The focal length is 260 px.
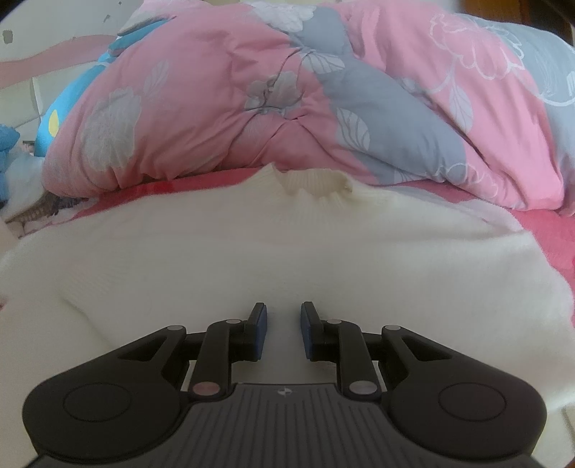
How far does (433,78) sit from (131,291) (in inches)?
14.07

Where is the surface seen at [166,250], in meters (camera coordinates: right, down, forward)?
(-0.101, 0.003, 0.212)

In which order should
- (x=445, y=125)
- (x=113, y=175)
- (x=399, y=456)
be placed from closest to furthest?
(x=399, y=456), (x=445, y=125), (x=113, y=175)

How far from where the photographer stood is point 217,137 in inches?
11.88

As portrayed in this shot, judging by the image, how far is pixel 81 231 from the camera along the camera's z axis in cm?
25.5

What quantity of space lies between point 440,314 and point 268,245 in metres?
0.136

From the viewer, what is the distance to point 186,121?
26.9 cm

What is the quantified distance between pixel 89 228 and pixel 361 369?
0.322m

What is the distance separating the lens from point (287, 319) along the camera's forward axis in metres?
0.151

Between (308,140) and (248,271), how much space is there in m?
0.194

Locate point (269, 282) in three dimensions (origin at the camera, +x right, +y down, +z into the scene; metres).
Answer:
(-0.011, 0.024, 0.180)

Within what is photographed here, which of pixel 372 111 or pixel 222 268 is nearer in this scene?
pixel 222 268

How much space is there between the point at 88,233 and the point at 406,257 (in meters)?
0.322

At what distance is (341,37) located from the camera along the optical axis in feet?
0.907

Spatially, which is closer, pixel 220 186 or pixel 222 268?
pixel 222 268

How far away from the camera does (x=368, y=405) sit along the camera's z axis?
0.051m

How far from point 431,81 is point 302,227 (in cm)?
22.2

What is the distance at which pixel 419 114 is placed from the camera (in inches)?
9.32

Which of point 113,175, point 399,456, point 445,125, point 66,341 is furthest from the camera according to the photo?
point 113,175

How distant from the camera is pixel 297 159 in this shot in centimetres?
32.0

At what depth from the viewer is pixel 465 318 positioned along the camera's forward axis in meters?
0.135

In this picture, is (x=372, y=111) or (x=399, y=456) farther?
(x=372, y=111)

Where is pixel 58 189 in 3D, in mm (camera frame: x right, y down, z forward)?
(-360, -90, 307)
